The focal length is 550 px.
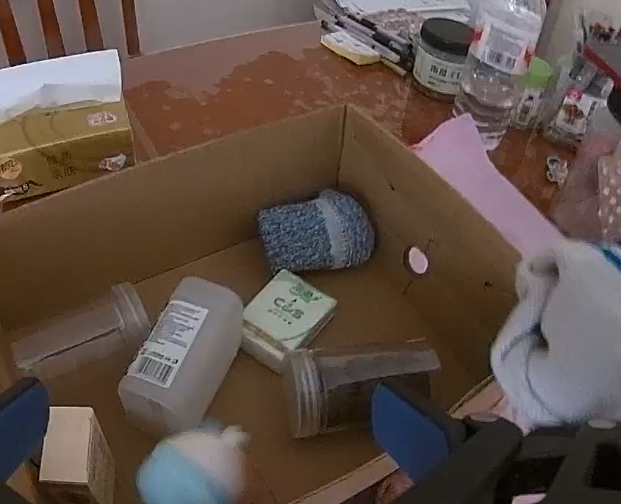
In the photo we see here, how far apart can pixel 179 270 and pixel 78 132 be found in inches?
5.89

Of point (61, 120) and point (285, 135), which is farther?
point (61, 120)

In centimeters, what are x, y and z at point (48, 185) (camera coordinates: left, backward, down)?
(22.3, -43.1, -5.9)

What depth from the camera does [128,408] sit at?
0.285m

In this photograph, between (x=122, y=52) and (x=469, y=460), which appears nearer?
(x=469, y=460)

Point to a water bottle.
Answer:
(505, 42)

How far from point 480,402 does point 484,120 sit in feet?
1.154

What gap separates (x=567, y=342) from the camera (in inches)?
6.48

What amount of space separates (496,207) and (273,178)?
224mm

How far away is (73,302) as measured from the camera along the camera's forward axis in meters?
0.356

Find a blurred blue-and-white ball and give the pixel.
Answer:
(192, 475)

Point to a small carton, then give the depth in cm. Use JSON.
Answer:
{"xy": [79, 461], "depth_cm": 22.1}

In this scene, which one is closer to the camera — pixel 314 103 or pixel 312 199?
pixel 312 199

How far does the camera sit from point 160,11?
1.084 meters

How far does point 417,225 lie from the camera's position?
374 millimetres

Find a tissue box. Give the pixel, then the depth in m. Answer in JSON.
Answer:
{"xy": [60, 145], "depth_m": 0.412}

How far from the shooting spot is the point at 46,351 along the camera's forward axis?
29.9cm

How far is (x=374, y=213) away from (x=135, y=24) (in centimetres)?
84.8

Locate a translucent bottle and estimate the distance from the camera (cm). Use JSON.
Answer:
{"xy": [181, 354], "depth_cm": 28.5}

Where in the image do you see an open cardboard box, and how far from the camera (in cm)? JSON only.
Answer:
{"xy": [159, 181], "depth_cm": 33.3}

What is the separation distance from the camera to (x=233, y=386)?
1.124ft

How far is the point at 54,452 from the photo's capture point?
221 mm

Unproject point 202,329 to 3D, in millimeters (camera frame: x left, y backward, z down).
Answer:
(59, -297, 43)
